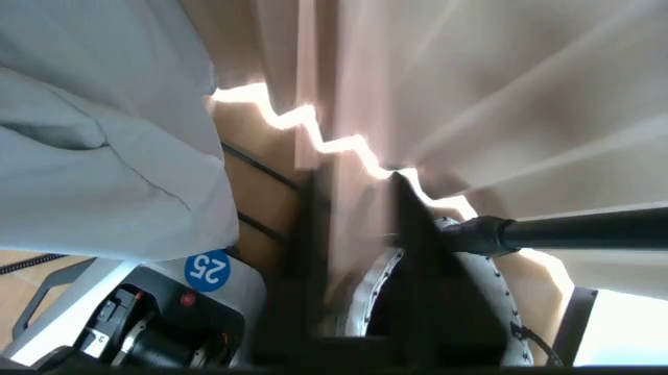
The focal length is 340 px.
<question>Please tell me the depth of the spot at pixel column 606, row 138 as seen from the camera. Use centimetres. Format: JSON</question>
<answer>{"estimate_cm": 51.5}</answer>
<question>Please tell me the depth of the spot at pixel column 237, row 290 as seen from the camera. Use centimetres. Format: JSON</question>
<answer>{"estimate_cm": 94.9}</answer>
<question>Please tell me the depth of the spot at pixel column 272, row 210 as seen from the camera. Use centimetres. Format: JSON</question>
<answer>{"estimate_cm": 102.9}</answer>
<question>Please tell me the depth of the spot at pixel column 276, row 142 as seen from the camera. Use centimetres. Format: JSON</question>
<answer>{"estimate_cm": 104.0}</answer>
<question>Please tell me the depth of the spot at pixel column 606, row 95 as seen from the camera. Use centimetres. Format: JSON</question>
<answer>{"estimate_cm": 45.0}</answer>
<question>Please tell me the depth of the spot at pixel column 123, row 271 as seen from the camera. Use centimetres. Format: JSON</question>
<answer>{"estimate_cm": 87.7}</answer>
